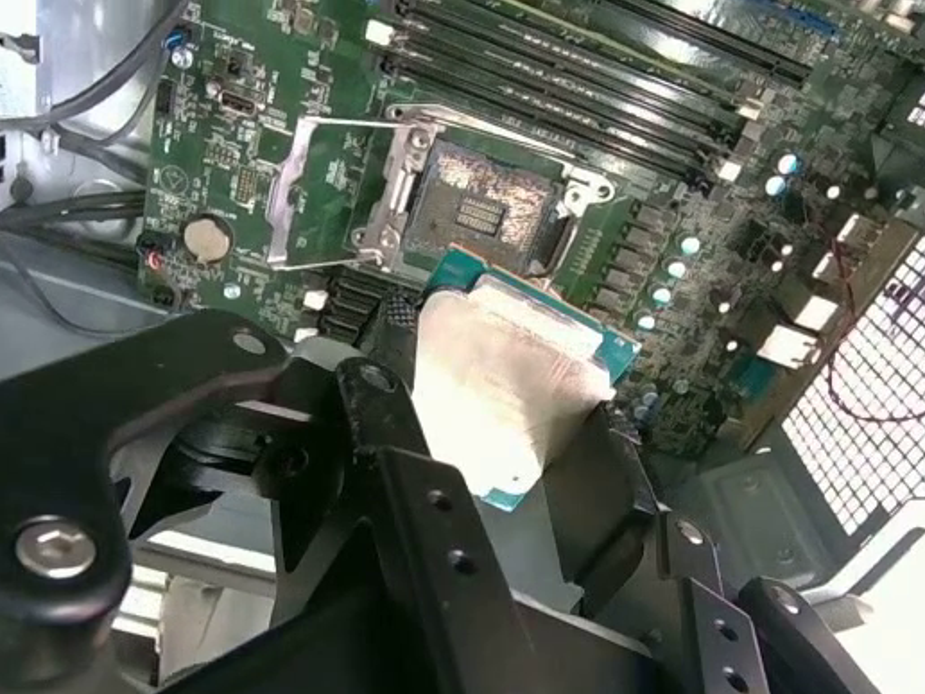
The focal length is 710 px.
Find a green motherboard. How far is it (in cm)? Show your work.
Position in the image: (660, 160)
Endpoints: (183, 56), (863, 259)
Span in pixels = sqrt((863 - 183)**2 + (259 - 56)**2) = 710 px
Real span ~ 29.7 cm
Depth = focal length * real span / span in pixels = 710 * 29.7 / 710 = 29.7 cm
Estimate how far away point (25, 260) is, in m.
0.33
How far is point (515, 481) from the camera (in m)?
0.14
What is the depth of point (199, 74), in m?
0.29
